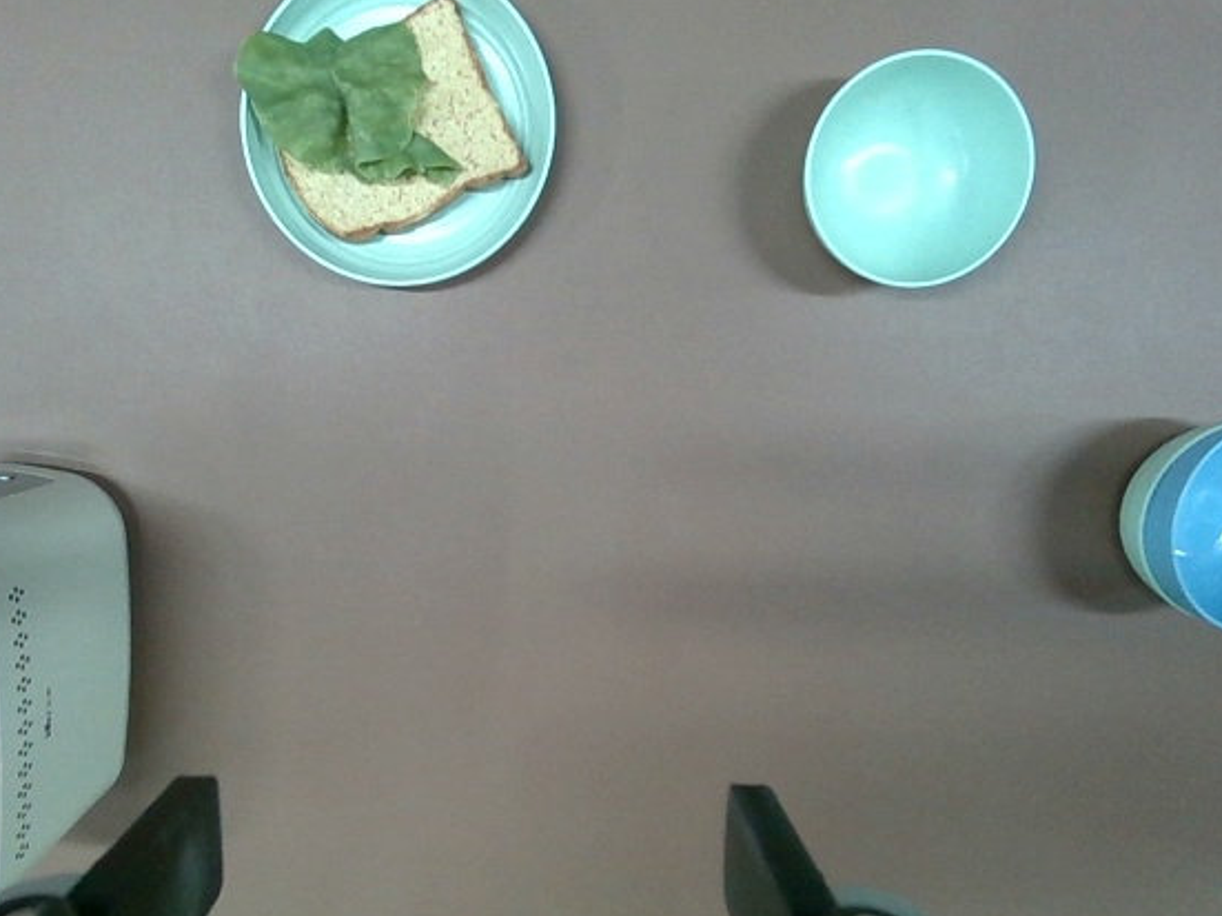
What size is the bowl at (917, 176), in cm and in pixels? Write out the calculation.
True span ≈ 13.5 cm
Edge pixels: (841, 90), (998, 247)
Span in the image = √((998 - 841)² + (247 - 90)²) = 222 px
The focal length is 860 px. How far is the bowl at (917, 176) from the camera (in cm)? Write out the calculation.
Distance from the camera = focal length × true span / span in the image = 860 × 13.5 / 222 = 52.3 cm
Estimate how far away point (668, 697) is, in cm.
62.4
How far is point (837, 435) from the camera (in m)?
0.589
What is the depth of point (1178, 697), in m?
0.611
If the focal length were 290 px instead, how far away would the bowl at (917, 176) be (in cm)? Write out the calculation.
Distance from the camera = focal length × true span / span in the image = 290 × 13.5 / 222 = 17.6 cm
